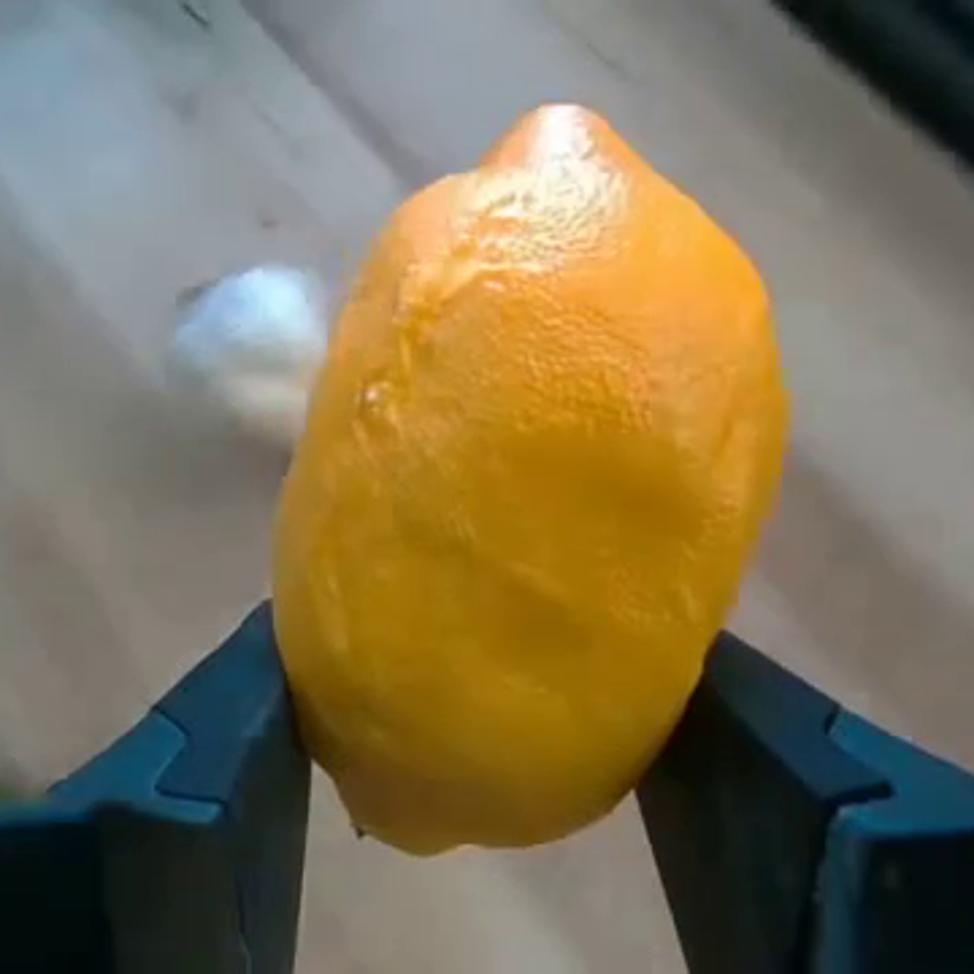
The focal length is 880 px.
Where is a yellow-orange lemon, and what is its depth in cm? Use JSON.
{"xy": [528, 472], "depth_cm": 7.3}
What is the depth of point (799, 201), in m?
0.206
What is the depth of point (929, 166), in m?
0.200
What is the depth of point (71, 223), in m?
0.256
